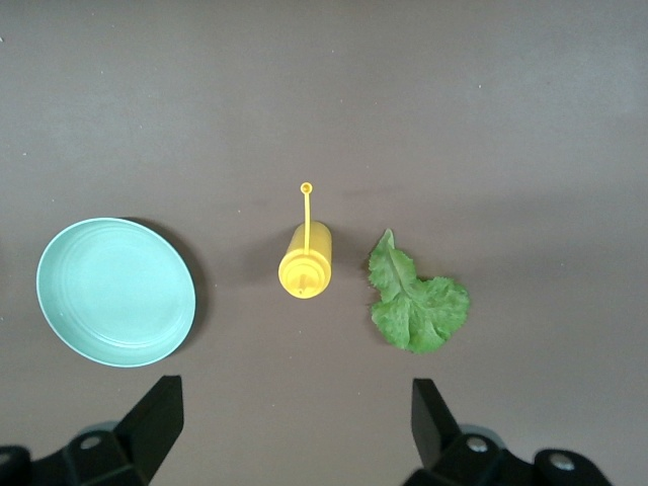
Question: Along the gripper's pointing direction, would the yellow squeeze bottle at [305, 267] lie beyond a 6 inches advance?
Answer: yes

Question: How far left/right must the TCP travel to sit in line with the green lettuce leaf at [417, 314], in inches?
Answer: right by 5.1 inches

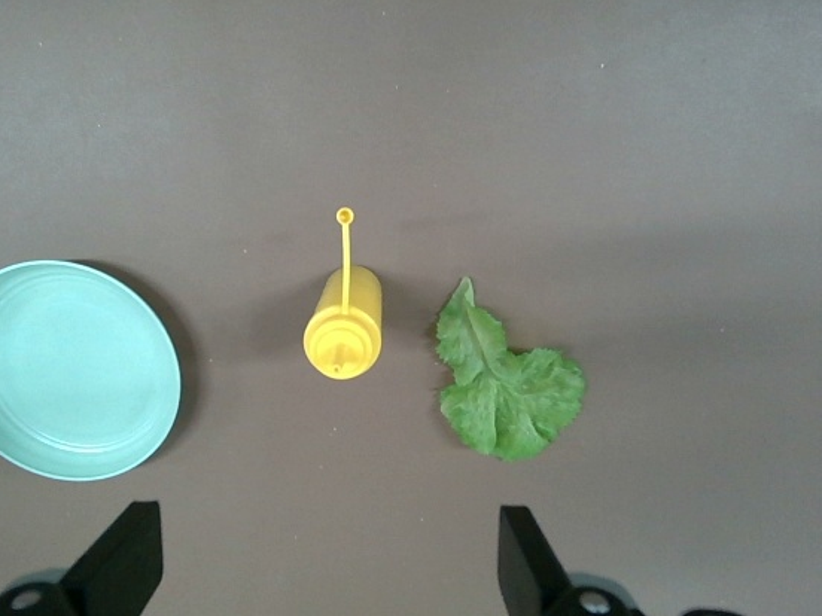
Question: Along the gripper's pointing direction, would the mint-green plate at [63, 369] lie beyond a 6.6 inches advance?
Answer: yes

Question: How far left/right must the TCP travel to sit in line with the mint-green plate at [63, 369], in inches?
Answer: left by 10.1 inches

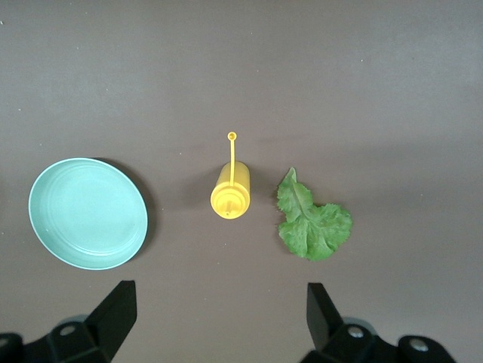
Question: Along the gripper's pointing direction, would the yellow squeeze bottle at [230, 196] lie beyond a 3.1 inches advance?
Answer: yes

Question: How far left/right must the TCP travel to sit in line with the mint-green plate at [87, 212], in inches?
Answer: left by 10.0 inches

